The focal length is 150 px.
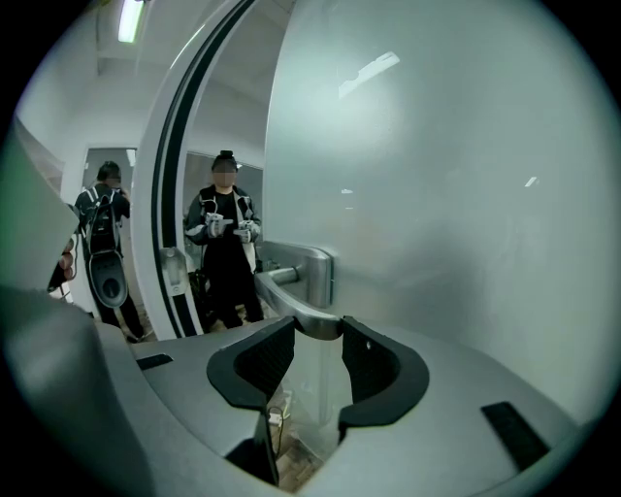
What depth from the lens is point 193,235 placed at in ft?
2.65

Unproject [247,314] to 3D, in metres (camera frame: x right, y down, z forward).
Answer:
(-0.607, 0.640, 1.225)

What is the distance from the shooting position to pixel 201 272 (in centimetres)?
91.9

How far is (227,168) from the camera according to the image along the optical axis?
89.2 cm

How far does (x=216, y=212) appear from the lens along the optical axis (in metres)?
0.90

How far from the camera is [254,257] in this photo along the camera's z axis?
1130 mm

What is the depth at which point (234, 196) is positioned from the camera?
3.278 feet

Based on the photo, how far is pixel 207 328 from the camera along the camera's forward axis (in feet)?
4.38

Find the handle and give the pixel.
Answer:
(318, 321)

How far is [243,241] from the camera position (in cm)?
95.4

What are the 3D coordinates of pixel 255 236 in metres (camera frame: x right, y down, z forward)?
(-0.409, -0.070, 0.999)
